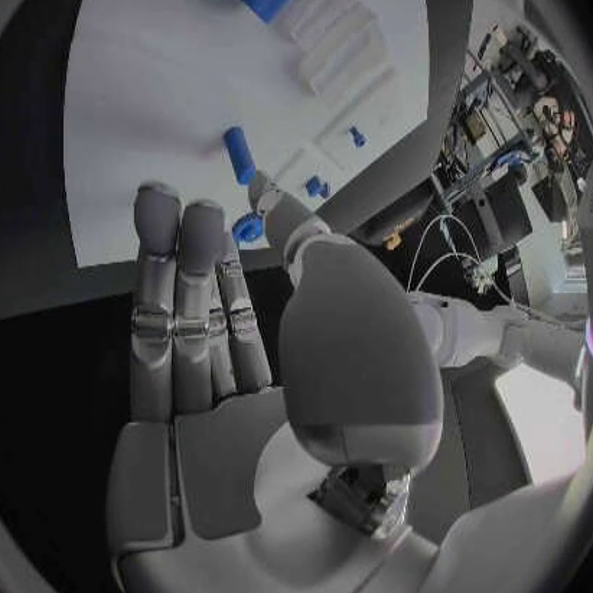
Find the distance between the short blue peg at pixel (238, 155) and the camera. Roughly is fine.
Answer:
13 centimetres
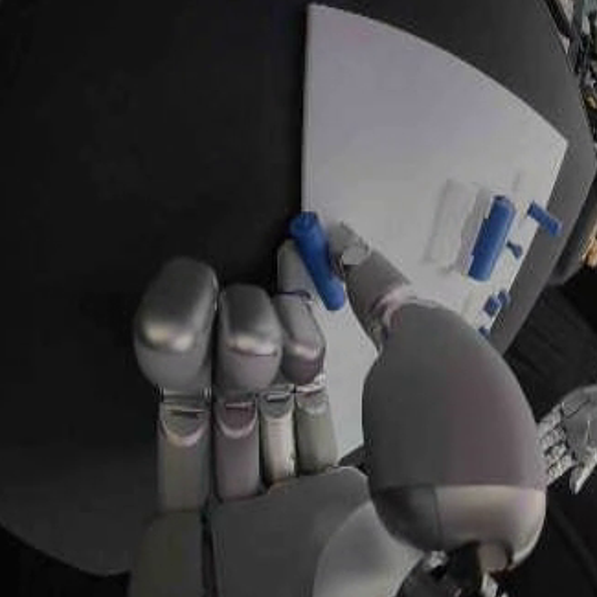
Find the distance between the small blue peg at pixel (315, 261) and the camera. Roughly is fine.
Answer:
13 centimetres
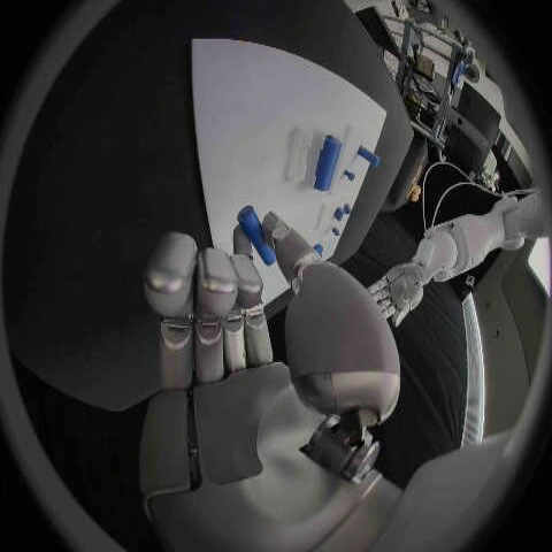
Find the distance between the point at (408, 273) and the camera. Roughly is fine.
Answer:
27 centimetres
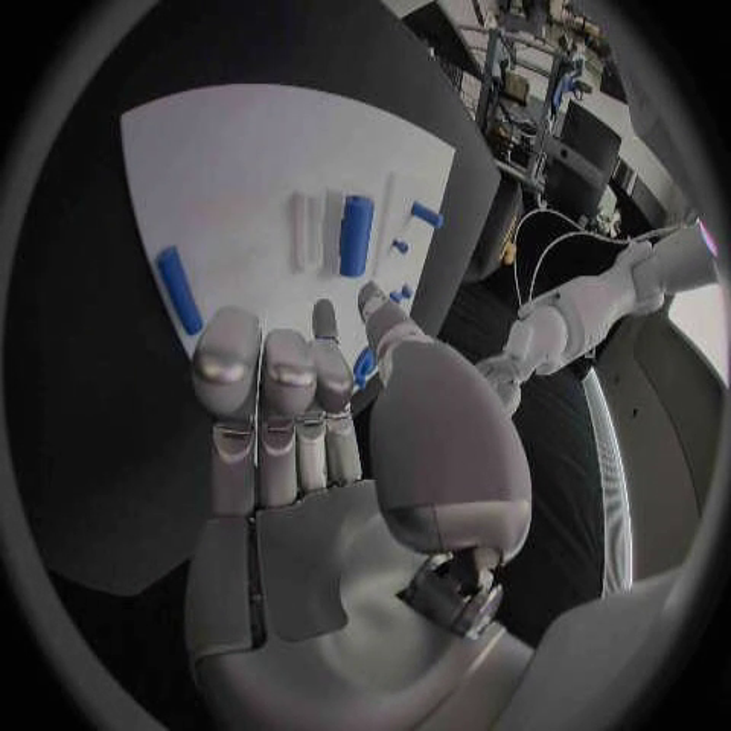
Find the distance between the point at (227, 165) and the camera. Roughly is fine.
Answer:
9 centimetres
